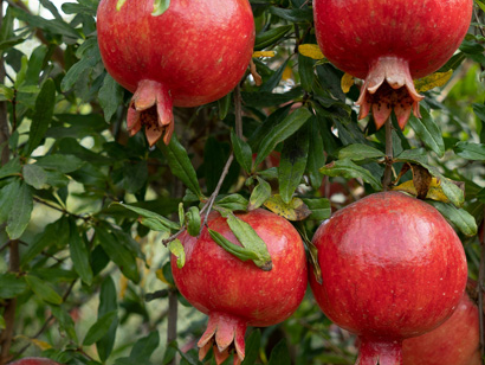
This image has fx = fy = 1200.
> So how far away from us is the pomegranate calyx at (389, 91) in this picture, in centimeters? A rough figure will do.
~64 cm.
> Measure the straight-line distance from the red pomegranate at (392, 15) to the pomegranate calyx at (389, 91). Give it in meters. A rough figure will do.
~0.05 m.
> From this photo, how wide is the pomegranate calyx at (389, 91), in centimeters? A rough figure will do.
~3 cm.
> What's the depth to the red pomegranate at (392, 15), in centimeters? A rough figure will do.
~61 cm.
